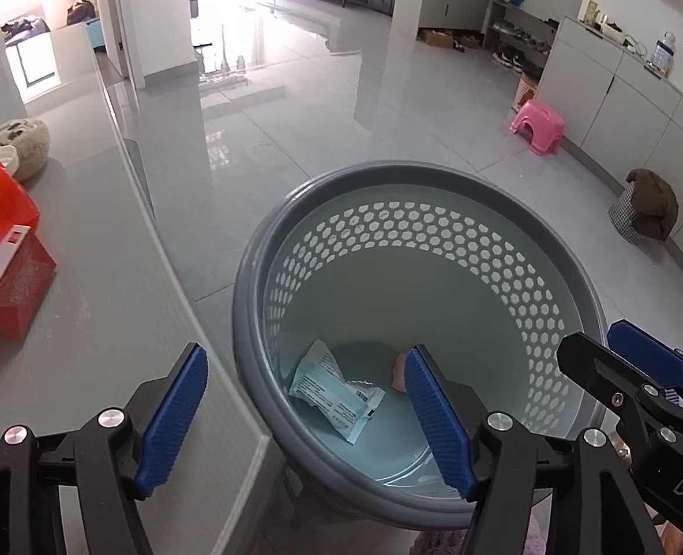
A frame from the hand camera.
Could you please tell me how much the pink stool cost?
I'm afraid the photo can't tell me what the pink stool cost.
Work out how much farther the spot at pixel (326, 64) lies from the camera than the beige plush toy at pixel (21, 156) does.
My estimate is 1.95m.
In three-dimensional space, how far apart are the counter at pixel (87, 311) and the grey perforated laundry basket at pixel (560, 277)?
They're about 0.30m apart.
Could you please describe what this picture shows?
A gripper with blue pads is held over a grey perforated basket containing a light-blue and white packet, beside a pale tabletop in a room with a shiny tiled floor, a pink stool and white cabinets.
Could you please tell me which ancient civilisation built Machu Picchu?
Machu Picchu was built by the Inca in the fifteenth century.
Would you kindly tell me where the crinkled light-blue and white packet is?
The packet is lying inside the grey perforated basket, at the bottom.
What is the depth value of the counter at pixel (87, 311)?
Close to 0.15m.
